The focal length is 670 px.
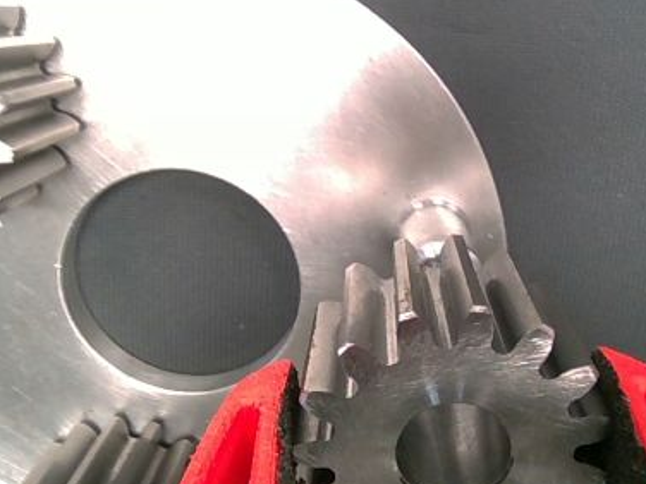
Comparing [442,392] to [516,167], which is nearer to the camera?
[442,392]

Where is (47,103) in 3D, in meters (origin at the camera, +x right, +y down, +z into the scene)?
(-0.051, -0.026, 0.127)

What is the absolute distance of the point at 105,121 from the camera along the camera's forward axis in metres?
0.133

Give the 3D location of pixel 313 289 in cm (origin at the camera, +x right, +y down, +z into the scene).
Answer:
(-0.2, 1.0, 14.1)

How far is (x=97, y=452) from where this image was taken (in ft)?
0.470

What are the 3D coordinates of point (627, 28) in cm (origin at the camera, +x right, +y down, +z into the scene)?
(6.0, -4.2, 12.4)

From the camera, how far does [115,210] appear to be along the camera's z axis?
14.5cm

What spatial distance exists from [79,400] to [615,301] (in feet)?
0.399

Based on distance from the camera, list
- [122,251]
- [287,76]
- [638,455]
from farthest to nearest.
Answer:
[122,251]
[287,76]
[638,455]

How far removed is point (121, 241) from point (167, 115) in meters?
0.032

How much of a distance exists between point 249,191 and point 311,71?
27 mm

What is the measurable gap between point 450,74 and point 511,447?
74mm

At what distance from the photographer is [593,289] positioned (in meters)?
0.142

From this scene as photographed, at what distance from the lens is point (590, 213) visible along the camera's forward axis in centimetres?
13.7

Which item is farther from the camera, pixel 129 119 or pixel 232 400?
pixel 129 119

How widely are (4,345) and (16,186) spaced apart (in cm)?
5.1

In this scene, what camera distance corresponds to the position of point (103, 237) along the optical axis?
0.484ft

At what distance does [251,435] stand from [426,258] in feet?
0.125

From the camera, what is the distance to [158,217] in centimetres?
14.4

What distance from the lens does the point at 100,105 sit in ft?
0.433

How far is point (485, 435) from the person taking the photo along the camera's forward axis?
0.091 meters

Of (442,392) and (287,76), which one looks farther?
(287,76)

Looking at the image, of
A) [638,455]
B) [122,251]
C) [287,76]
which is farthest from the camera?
[122,251]
